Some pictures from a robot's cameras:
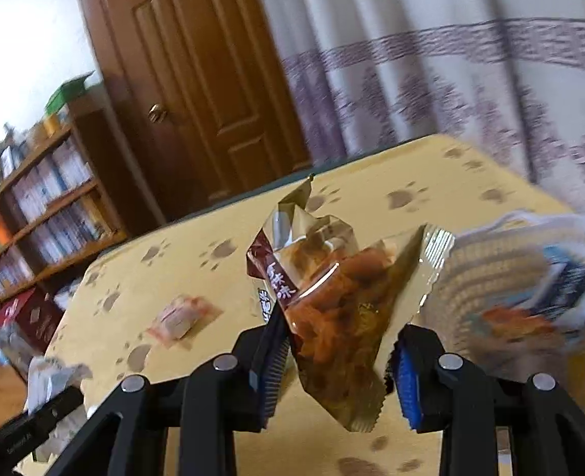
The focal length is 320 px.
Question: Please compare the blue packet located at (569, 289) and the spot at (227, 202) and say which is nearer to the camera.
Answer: Between the blue packet located at (569, 289) and the spot at (227, 202), the one that comes first in depth is the blue packet located at (569, 289).

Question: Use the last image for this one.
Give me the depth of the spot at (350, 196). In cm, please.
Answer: The spot at (350, 196) has a depth from the camera of 44.1 centimeters.

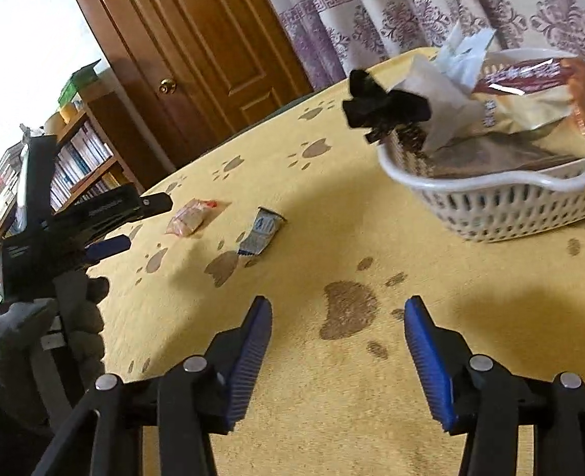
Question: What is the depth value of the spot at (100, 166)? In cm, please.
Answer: The spot at (100, 166) sits 120.4 centimeters from the camera.

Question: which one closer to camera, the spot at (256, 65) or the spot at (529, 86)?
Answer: In the comparison between the spot at (256, 65) and the spot at (529, 86), the closer to the camera is the spot at (529, 86).

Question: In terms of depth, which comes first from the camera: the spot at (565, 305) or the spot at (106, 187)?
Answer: Between the spot at (565, 305) and the spot at (106, 187), the one closer to the camera is the spot at (565, 305).

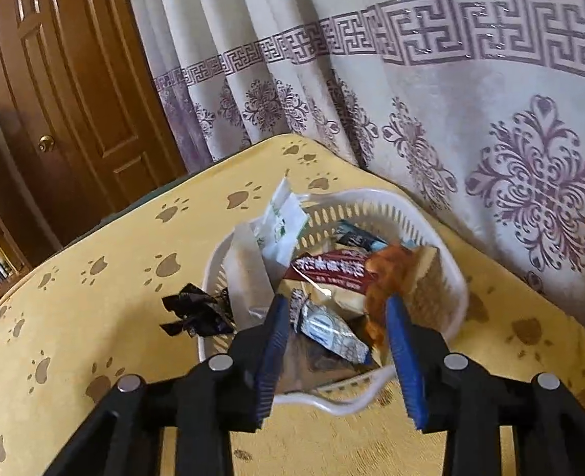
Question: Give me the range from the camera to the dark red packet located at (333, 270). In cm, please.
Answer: The dark red packet located at (333, 270) is at a depth of 17.8 centimeters.

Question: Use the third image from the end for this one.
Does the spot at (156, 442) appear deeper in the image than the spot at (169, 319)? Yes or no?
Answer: no

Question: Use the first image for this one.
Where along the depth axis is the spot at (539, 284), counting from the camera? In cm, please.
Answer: As far as I can tell, the spot at (539, 284) is 16.4 centimeters from the camera.

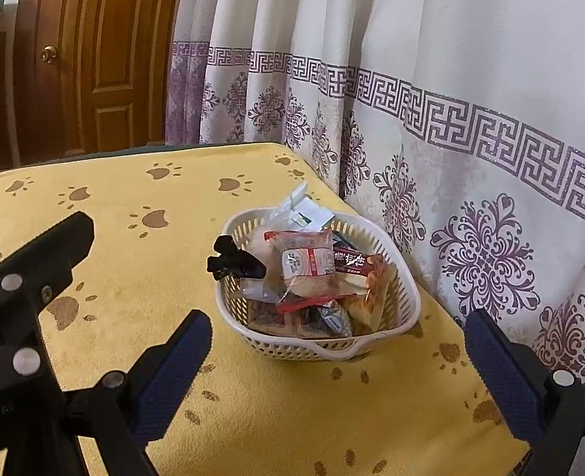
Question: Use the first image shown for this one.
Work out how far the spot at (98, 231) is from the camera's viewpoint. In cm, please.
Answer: Measured from the camera, the spot at (98, 231) is 126.8 centimeters away.

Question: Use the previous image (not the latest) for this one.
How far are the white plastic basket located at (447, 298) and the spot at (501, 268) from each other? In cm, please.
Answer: The spot at (501, 268) lies at a distance from the white plastic basket located at (447, 298) of about 8.7 centimeters.

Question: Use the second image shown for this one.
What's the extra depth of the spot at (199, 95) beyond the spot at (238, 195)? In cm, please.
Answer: Depth-wise, the spot at (199, 95) exceeds the spot at (238, 195) by 86.9 centimeters.

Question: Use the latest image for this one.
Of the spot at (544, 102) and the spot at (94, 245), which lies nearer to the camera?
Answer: Weighing the spot at (544, 102) against the spot at (94, 245) for camera distance, the nearer is the spot at (544, 102).

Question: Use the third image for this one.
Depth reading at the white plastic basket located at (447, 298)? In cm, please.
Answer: Relative to the camera, the white plastic basket located at (447, 298) sits at a depth of 16.8 centimeters.

